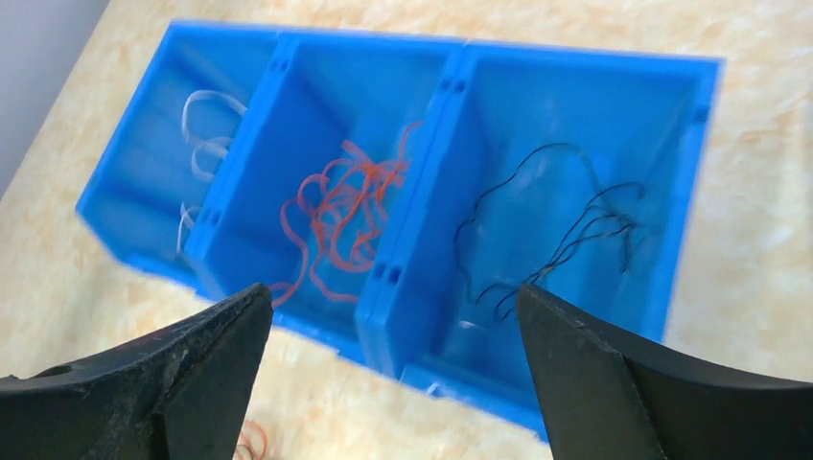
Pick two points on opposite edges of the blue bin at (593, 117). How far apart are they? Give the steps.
Real span ≈ 23.9 cm
Opposite edges: (498, 414), (575, 51)
Span in pixels = √((575 − 498)² + (414 − 51)²) = 371 px
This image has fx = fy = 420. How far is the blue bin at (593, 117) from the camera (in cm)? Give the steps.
Distance = focal length × real span / span in pixels = 420 × 23.9 / 371 = 27.1 cm
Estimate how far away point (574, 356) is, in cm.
10.1
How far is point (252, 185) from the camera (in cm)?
32.9
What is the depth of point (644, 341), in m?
0.092
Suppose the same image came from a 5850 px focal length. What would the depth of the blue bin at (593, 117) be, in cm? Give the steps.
Distance = focal length × real span / span in pixels = 5850 × 23.9 / 371 = 376.9 cm
